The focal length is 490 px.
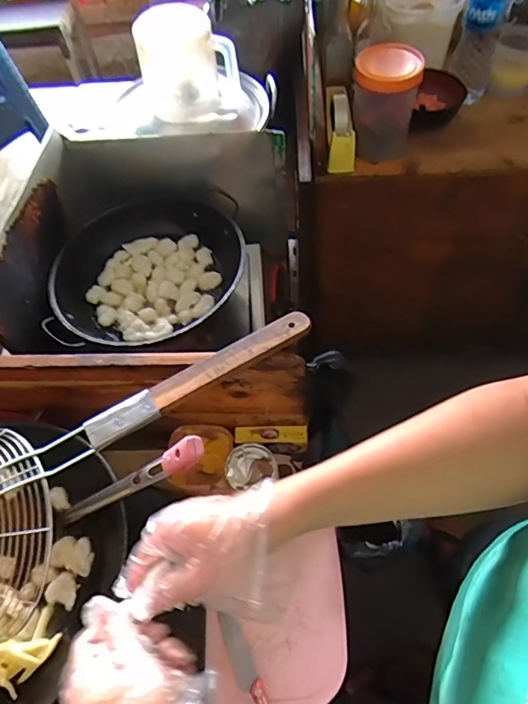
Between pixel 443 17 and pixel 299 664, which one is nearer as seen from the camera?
pixel 299 664

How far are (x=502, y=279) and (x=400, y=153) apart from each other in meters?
0.52

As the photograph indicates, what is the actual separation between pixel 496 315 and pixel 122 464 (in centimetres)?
117.7

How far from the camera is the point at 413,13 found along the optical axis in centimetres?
103.1

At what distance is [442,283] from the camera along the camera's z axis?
1362 millimetres

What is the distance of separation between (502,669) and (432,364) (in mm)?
1436

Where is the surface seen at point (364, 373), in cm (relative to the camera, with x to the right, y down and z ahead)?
(35.2, 7.4, 171.9)

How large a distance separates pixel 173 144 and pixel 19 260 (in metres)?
0.34

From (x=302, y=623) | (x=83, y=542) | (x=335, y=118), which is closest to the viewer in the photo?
(x=83, y=542)

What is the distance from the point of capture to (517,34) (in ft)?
3.59

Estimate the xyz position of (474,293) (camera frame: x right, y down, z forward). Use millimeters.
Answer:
(594, -166, 1387)

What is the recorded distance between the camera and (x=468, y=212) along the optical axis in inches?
43.87

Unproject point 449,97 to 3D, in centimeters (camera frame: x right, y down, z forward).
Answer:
(41.0, -56.1, 108.4)

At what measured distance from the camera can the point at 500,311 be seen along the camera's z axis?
1460 millimetres

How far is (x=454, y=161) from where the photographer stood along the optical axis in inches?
39.78

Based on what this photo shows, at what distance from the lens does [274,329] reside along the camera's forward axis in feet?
1.96

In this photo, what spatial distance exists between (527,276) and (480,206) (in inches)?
13.03

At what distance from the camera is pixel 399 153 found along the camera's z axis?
1.03 meters

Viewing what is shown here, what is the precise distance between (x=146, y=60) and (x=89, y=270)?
39.9cm

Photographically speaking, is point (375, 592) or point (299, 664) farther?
point (375, 592)

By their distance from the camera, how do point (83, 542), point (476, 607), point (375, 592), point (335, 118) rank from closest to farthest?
point (476, 607) → point (83, 542) → point (335, 118) → point (375, 592)

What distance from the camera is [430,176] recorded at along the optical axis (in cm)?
102.8

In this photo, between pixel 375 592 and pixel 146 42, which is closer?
pixel 146 42
